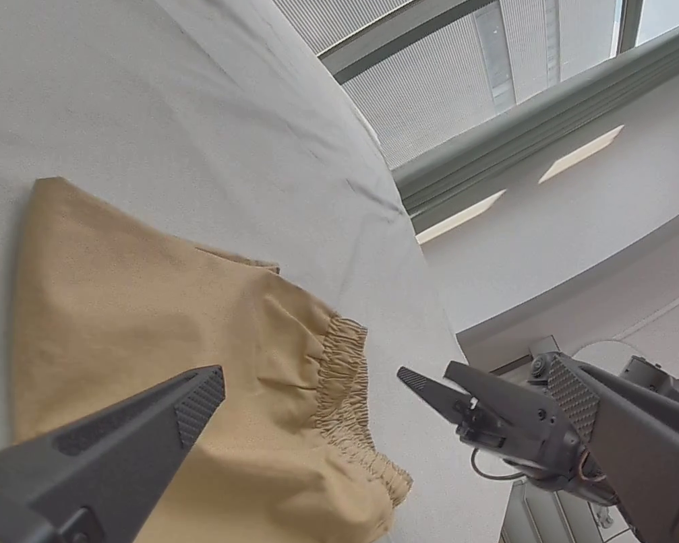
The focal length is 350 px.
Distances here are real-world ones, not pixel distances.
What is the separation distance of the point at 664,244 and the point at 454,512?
2.580 meters

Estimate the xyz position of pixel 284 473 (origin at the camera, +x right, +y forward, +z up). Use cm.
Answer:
(-3.0, 17.7, -10.7)

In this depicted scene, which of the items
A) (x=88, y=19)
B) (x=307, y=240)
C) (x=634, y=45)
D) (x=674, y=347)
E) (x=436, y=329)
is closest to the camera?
(x=88, y=19)

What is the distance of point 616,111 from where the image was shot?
1.601m

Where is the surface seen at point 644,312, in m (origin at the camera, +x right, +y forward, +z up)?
(2.087, 1.932, -0.400)

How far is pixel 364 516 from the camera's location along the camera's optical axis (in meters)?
0.192

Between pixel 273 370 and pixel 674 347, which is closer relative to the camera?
pixel 273 370

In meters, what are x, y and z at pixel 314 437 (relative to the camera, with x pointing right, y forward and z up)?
(-0.019, 0.243, -0.118)

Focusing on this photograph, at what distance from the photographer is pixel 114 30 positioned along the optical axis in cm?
23.7

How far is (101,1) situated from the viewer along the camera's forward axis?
0.737 ft

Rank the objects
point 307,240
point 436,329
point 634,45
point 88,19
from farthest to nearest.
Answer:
1. point 634,45
2. point 436,329
3. point 307,240
4. point 88,19

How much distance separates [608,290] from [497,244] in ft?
3.421

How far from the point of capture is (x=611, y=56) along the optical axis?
1.407m

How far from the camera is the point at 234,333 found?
0.750ft

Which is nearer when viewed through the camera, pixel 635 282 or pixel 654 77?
pixel 654 77

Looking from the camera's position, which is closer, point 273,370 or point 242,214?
point 273,370

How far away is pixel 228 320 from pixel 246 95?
35.2 cm

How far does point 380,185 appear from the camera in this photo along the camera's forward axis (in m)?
1.046

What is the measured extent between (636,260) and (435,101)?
184.0cm

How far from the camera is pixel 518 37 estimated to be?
1.209 metres

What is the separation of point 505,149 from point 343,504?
1.954 m

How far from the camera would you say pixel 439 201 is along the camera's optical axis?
6.432 feet

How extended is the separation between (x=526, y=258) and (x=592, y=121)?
964 mm
